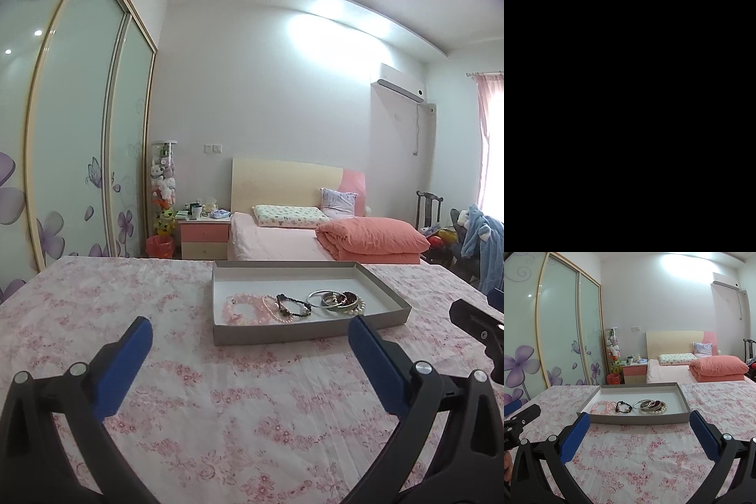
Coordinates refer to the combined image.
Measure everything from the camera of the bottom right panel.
Of the two, the shallow grey tray at column 638, row 419 and the surface at column 719, row 338, the farther is the surface at column 719, row 338.
Between the floral cloth at column 727, row 407 and the surface at column 570, row 365, the one closer to the camera is the floral cloth at column 727, row 407.
The z-distance from the camera to the surface at column 682, row 377 is 1.36 m.
The floral cloth at column 727, row 407 lies at a distance from the shallow grey tray at column 638, row 419 of about 0.29 m.
The depth at the surface at column 573, row 431 is 0.08 m.
The depth at the surface at column 723, row 365 is 1.00 m.
